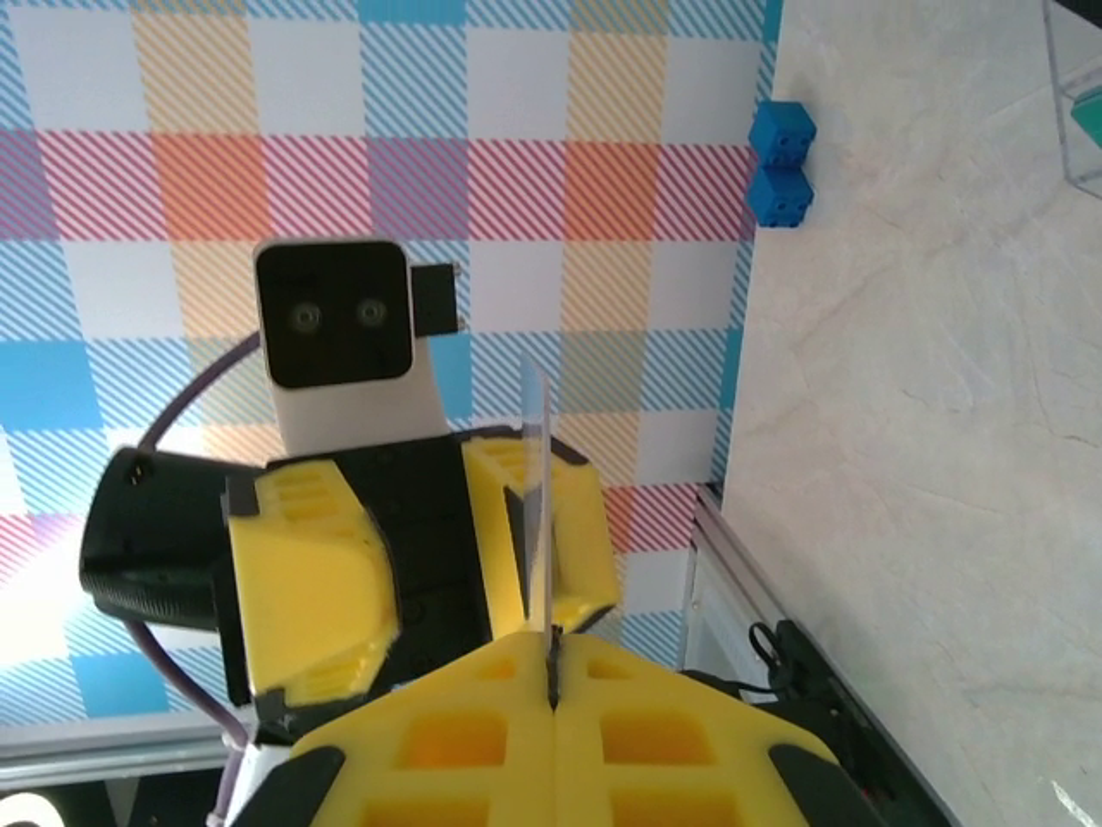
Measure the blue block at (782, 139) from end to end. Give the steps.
Physical size ≈ 4.7 cm
Opposite edges: (780, 166), (785, 102)
Apparent size = √((785 - 780)² + (166 - 102)²) = 64 px
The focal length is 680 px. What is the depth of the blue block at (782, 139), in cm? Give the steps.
Depth = focal length · physical size / apparent size = 680 · 4.7 / 64 = 49.9 cm
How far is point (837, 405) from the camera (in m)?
0.48
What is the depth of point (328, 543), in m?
0.12
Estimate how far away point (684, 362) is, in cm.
69.6
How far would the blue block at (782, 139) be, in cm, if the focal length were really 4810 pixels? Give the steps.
Depth = focal length · physical size / apparent size = 4810 · 4.7 / 64 = 353.2 cm
